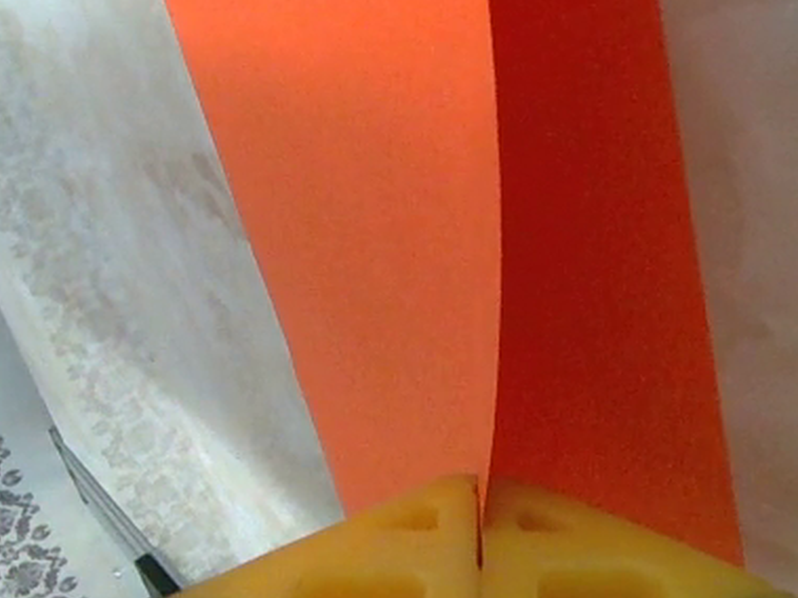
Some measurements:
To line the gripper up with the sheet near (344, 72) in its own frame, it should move 19 millimeters left and 38 millimeters up.
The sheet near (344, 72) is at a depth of 120 millimeters.
